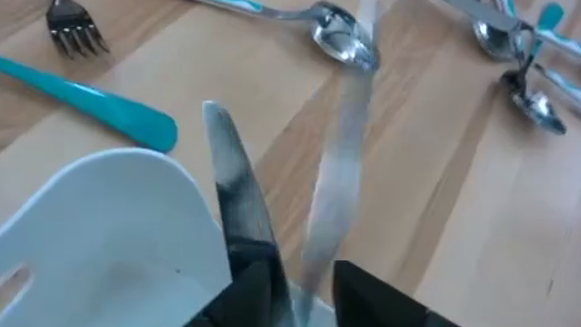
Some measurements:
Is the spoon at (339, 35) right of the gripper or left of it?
right
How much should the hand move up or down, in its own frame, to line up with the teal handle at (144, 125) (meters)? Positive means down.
-0.027
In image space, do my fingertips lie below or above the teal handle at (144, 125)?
below
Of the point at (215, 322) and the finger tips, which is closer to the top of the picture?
the finger tips
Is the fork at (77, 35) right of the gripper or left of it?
left
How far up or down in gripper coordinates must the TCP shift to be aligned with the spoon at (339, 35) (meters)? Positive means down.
-0.073
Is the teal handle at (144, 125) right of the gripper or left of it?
left
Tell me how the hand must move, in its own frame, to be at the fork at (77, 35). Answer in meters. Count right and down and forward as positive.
-0.108, -0.070, 0.126
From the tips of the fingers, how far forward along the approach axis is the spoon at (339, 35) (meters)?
0.180
